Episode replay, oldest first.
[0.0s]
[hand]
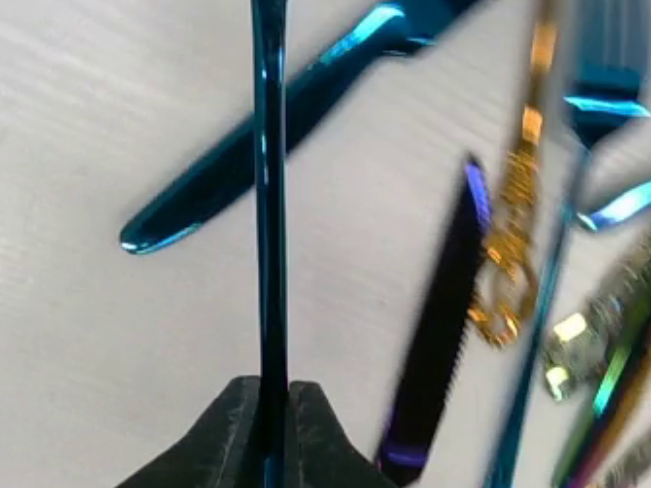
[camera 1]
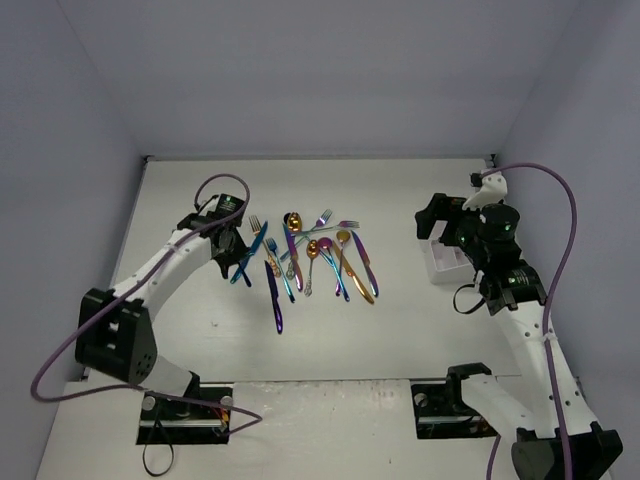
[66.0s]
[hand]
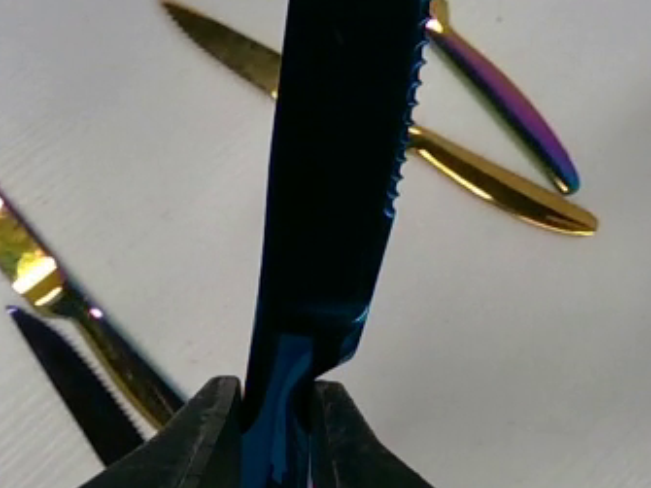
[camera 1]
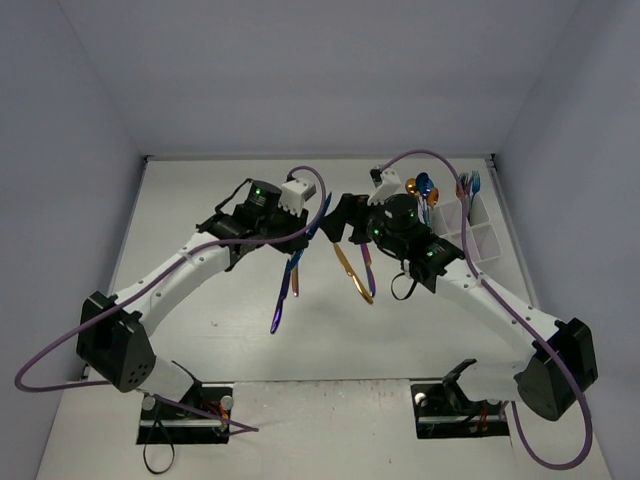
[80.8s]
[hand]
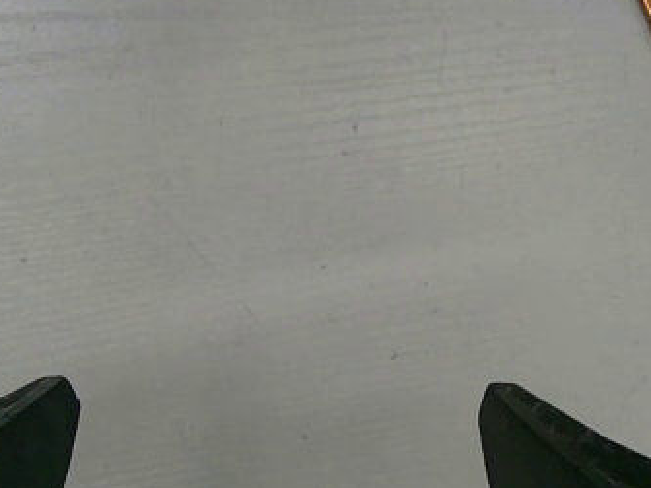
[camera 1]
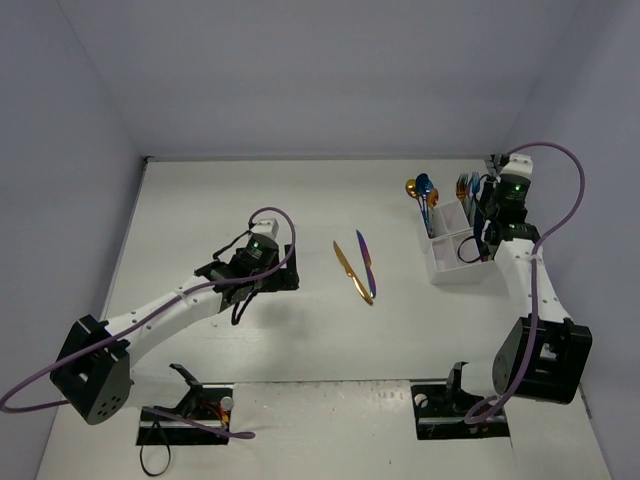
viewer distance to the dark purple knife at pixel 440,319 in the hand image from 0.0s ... 25 cm
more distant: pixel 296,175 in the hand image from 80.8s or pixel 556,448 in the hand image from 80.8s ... pixel 296,175 in the hand image from 80.8s
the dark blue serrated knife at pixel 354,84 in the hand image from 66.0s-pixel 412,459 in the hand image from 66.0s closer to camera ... the dark blue serrated knife at pixel 354,84 in the hand image from 66.0s
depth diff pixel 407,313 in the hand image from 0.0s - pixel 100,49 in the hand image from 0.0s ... 4 cm
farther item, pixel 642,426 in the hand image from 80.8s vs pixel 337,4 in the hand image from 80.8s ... pixel 642,426 in the hand image from 80.8s
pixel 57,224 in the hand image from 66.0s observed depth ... 30 cm
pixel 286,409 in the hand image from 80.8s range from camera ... 24 cm
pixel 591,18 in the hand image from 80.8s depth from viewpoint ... 26 cm
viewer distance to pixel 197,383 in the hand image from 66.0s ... 31 cm
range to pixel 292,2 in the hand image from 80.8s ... 23 cm
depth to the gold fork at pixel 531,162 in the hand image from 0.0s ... 24 cm
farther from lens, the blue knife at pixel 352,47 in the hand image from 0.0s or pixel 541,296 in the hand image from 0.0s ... pixel 541,296 in the hand image from 0.0s
